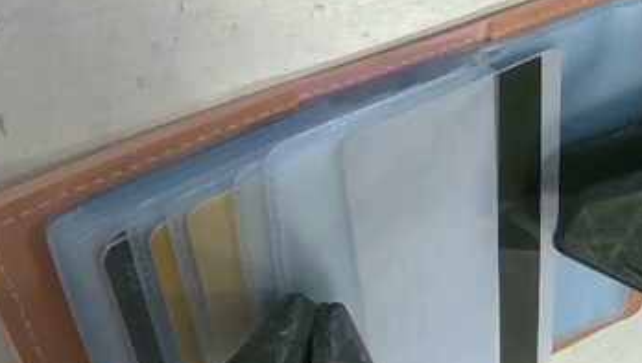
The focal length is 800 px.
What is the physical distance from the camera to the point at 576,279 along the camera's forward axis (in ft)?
0.65

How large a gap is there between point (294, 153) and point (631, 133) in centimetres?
8.3

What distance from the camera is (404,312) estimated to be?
0.17 m

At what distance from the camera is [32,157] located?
12.3 centimetres

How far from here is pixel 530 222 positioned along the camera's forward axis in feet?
0.59

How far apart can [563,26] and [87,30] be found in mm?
98

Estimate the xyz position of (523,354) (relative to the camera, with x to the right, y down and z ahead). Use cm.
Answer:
(5.1, 4.3, 19.7)

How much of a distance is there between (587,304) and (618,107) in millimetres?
54

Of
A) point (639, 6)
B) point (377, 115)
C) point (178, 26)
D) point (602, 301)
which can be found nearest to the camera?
point (178, 26)

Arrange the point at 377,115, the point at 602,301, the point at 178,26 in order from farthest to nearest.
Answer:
the point at 602,301
the point at 377,115
the point at 178,26

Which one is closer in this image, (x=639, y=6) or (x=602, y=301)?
(x=639, y=6)

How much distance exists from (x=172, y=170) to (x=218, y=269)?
0.066 ft

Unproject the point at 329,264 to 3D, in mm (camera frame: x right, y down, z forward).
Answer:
(2, 16, 153)

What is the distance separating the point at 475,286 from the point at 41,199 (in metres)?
0.10

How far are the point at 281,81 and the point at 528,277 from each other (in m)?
0.08

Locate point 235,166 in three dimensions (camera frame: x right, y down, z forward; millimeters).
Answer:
(-14, -2, 136)

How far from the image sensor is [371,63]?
0.486 feet

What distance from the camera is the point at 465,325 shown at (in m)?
0.18

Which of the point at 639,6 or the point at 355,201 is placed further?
the point at 639,6

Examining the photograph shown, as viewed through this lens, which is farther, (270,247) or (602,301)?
(602,301)

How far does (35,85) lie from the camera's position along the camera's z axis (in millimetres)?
119

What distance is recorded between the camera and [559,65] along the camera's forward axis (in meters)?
0.17

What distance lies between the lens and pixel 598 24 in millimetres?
171
